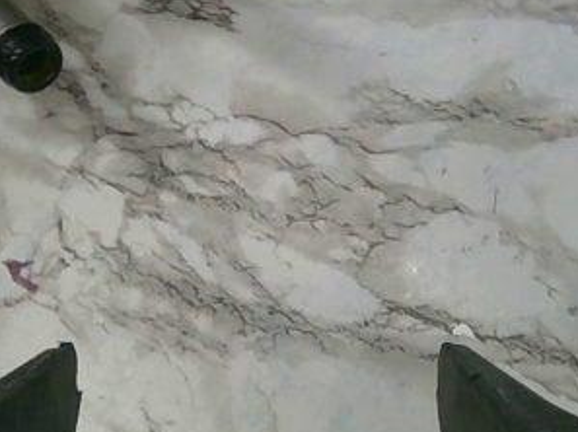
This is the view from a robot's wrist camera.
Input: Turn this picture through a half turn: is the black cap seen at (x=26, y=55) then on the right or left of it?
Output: right
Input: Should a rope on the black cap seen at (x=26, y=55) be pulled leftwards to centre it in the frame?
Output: no
